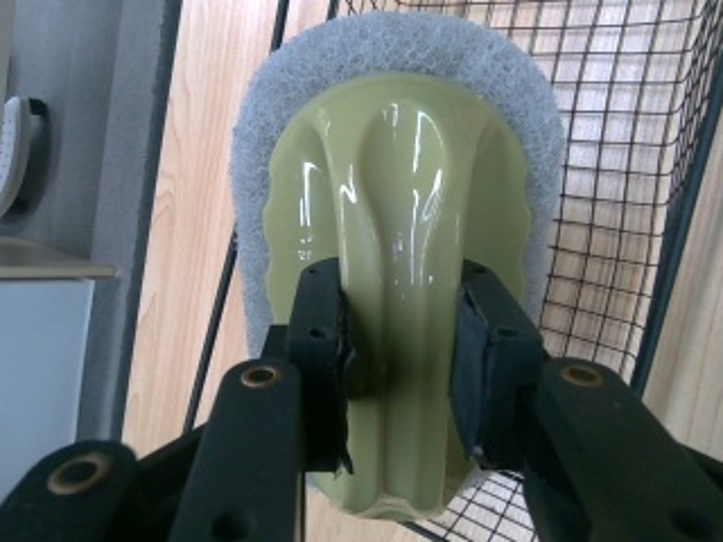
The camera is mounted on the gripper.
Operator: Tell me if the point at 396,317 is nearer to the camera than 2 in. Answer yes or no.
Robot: No
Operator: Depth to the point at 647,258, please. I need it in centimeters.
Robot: It's about 21.8 cm away.
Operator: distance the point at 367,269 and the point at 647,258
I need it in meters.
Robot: About 0.178 m apart.
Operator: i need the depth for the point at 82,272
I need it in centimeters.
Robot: Approximately 124.6 cm.
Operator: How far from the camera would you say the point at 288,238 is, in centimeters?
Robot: About 11.4 cm.
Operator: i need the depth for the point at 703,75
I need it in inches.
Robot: The point at 703,75 sits about 8.2 in away.
